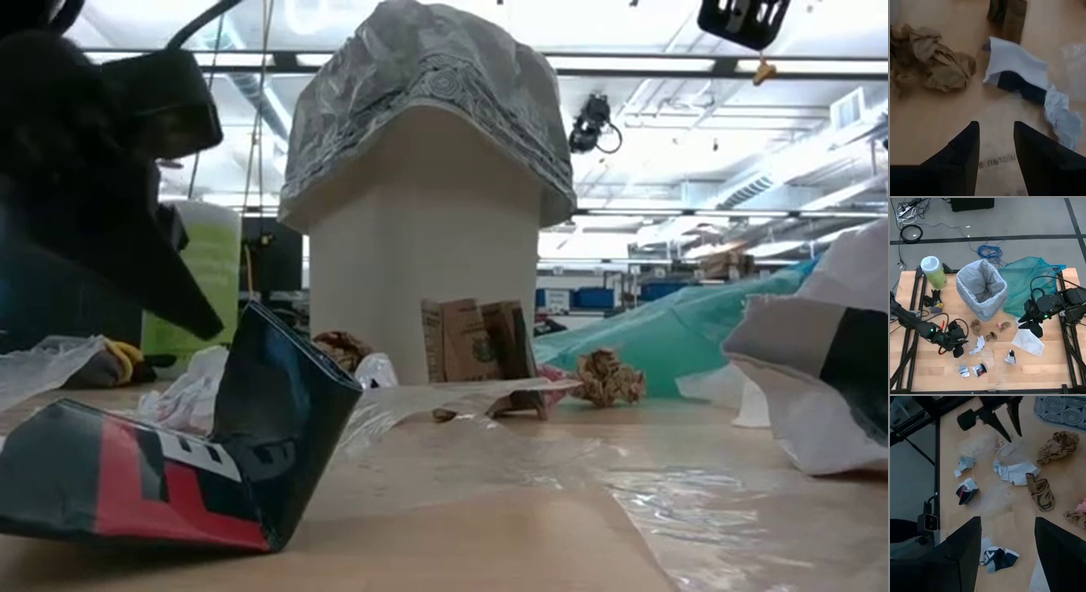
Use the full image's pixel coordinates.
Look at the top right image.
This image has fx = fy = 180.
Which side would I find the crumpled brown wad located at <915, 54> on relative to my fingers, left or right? left
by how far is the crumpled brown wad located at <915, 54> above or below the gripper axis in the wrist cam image up: 41 mm
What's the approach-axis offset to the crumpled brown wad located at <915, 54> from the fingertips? 45 mm
